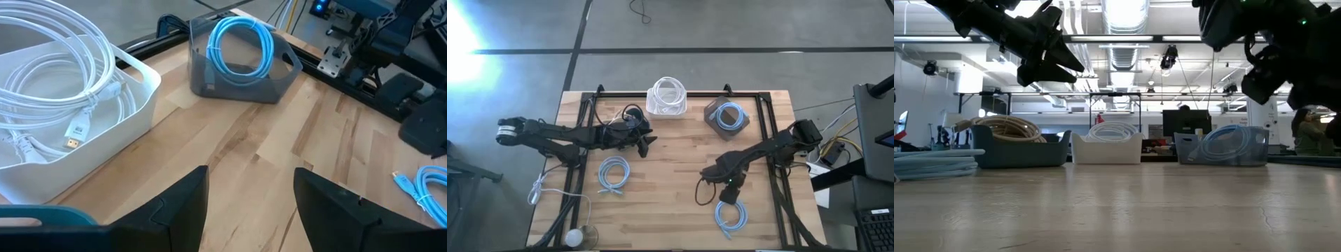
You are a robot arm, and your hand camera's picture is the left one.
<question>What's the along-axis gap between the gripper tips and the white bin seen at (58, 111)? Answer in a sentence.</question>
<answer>The approach-axis offset between the TCP and the white bin seen at (58, 111) is 160 millimeters.</answer>
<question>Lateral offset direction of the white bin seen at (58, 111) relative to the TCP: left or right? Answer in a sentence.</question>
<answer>From the hand's current position, the white bin seen at (58, 111) is to the left.</answer>
